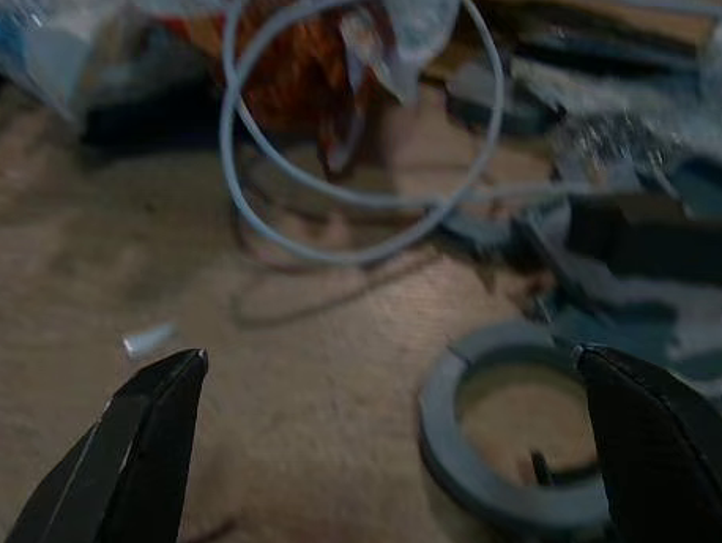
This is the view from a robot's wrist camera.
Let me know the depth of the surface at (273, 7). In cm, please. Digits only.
22.1
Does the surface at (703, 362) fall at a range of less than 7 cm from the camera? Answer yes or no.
No
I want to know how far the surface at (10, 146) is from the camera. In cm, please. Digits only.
25.6
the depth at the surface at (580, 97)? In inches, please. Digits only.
9.6
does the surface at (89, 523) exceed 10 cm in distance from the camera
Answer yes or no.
No
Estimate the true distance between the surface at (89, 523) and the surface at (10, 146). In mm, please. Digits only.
235
